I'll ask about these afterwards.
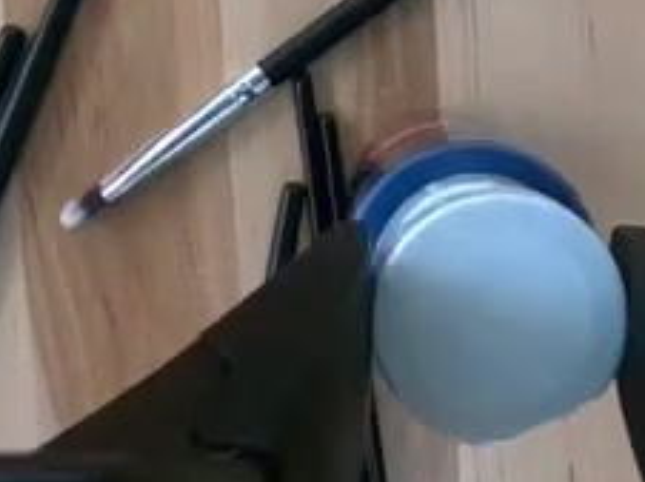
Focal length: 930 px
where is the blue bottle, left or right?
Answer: right
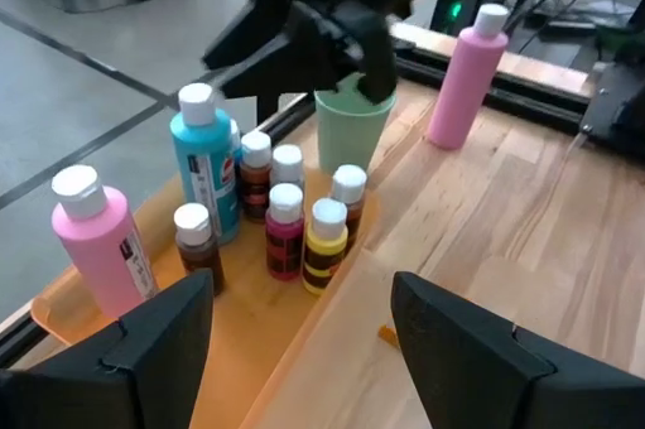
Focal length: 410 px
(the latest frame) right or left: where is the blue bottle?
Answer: left
